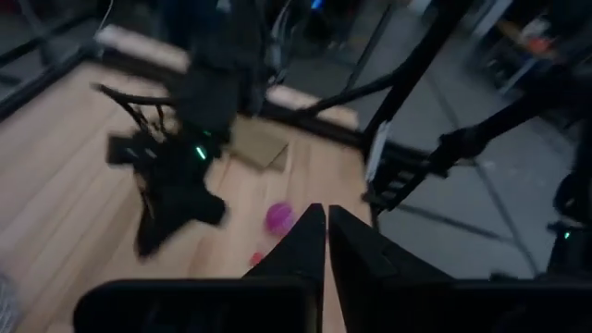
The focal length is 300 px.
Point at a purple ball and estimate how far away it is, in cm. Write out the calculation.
Pixel: (280, 213)
Endpoints: (280, 203), (280, 235)
Size in pixels = 235 − 203 = 32 px
Real size ≈ 5.8 cm
Distance = focal length × real size / size in pixels = 300 × 5.8 / 32 = 54.4 cm
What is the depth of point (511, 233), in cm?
250.0
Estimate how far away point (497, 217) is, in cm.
258.8
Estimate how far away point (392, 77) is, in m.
0.70
